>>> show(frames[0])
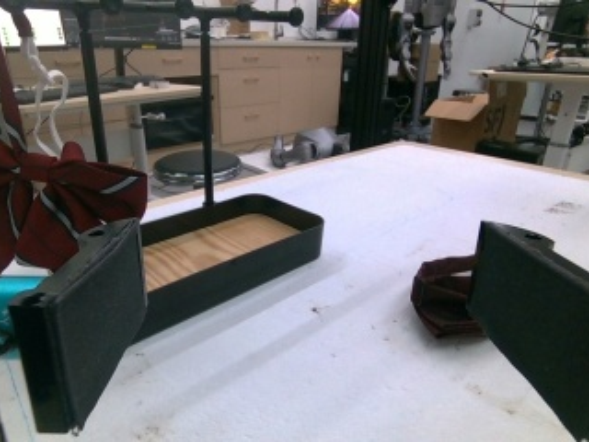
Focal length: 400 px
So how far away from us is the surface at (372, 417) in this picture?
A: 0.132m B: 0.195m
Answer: B
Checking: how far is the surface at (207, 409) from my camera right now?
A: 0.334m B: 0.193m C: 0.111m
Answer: B
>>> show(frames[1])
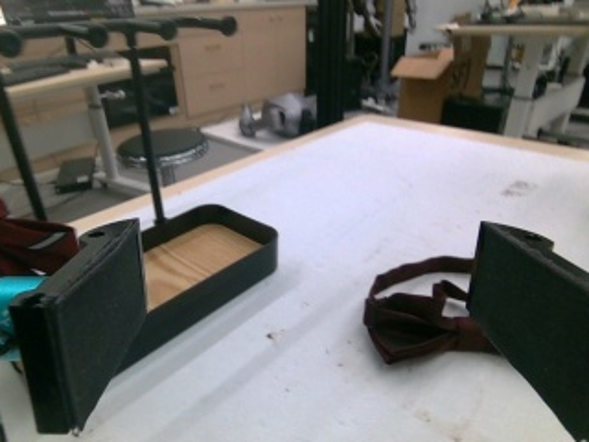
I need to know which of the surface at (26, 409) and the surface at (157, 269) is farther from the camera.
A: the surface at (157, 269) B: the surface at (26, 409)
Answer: A
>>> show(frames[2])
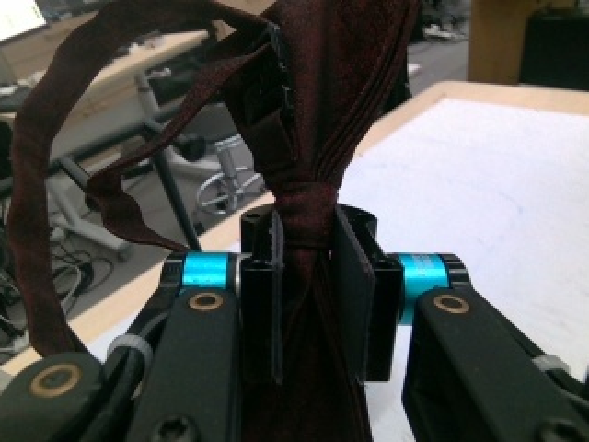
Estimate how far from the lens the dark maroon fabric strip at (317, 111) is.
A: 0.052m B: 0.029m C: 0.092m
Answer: C
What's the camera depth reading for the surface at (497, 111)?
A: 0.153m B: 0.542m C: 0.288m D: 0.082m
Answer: B
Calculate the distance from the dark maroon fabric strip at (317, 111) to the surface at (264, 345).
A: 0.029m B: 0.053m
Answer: B
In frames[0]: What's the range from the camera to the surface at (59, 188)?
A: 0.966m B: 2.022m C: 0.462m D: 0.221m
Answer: D
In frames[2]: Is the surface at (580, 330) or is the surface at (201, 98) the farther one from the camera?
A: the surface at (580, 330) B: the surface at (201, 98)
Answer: A
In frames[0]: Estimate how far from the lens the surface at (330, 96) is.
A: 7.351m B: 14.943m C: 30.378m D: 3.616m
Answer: D
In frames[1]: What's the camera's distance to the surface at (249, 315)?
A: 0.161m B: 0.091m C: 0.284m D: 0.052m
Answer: C
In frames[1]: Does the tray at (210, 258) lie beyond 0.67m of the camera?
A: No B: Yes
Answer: A
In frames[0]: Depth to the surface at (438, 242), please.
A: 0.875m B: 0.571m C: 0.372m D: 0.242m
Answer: C
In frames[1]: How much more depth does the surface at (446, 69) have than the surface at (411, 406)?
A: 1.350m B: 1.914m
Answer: B
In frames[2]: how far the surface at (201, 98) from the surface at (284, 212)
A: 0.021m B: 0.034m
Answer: B
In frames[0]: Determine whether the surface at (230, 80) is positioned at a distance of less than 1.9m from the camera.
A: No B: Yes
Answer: A
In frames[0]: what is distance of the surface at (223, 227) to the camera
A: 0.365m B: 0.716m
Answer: A
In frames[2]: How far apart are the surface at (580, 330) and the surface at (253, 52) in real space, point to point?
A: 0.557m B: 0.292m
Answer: B
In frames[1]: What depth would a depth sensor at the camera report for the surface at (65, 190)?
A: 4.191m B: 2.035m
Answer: B
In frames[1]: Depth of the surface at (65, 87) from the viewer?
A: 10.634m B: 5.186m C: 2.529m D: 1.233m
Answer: D
